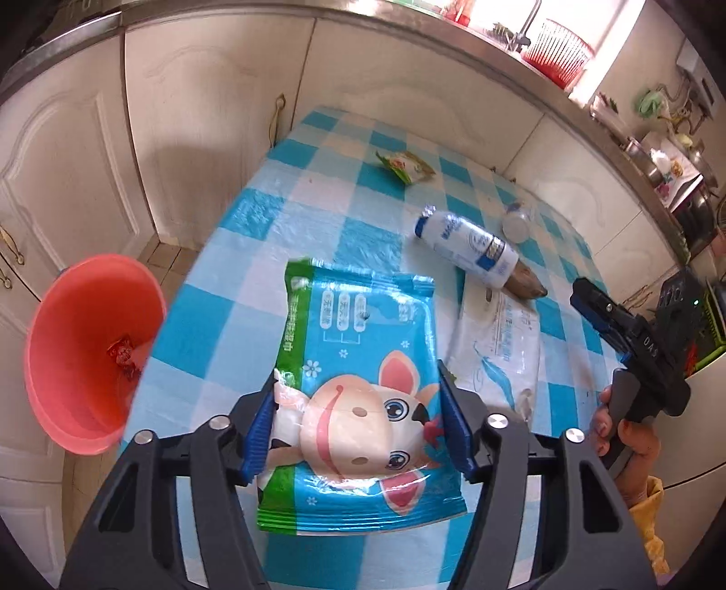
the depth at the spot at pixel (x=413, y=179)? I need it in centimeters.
30.6 centimeters.
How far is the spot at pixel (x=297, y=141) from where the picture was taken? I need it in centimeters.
29.8 centimeters.
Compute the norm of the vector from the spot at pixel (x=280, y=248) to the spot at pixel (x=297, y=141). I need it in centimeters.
17.9 centimeters.
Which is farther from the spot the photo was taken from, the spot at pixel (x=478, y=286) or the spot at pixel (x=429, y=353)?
The spot at pixel (x=478, y=286).
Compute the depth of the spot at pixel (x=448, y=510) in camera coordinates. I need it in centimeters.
7.6 centimeters.
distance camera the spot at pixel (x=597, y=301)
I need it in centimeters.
15.8 centimeters.
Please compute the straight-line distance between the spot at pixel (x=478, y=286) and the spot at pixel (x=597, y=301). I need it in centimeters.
11.0 centimeters.
